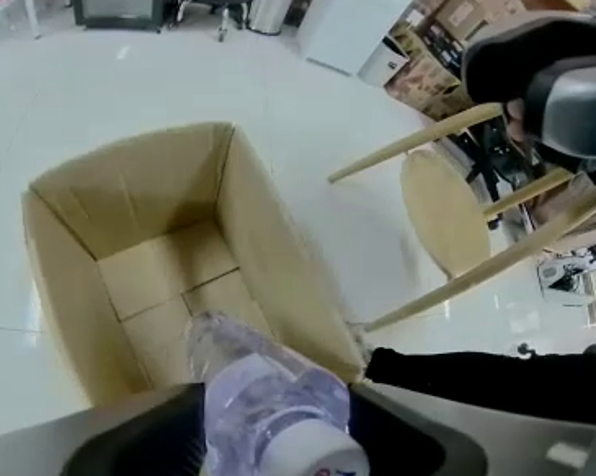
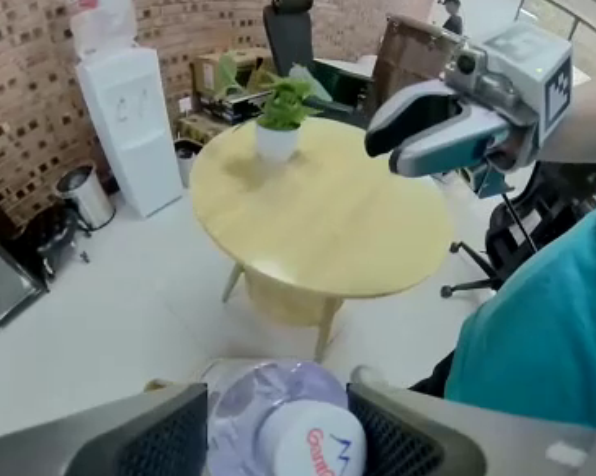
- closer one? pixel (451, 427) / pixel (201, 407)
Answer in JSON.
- {"value": "pixel (451, 427)"}
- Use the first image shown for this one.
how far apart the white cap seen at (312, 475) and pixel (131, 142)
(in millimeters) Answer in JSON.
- {"value_mm": 318}
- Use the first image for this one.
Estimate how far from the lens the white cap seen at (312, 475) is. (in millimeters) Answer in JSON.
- {"value_mm": 52}
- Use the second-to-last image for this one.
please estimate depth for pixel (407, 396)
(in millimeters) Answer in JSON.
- {"value_mm": 69}
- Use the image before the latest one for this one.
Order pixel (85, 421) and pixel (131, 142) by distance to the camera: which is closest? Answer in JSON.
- {"value": "pixel (85, 421)"}
